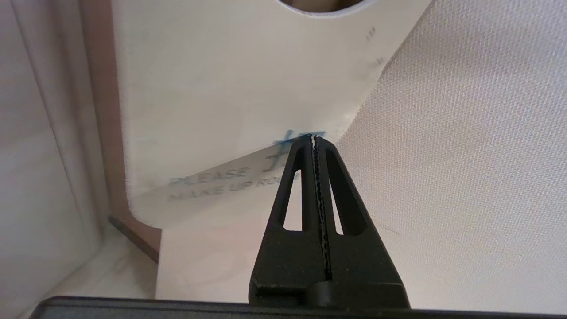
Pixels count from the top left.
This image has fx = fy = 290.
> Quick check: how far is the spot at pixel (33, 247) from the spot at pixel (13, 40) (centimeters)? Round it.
46 cm
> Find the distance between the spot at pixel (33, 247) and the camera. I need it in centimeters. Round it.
61 cm
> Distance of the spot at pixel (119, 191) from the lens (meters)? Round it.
0.74 m
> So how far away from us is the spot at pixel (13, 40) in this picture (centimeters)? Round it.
37 cm
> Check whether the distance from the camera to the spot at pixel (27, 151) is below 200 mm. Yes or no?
no
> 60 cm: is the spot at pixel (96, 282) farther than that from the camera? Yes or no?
yes
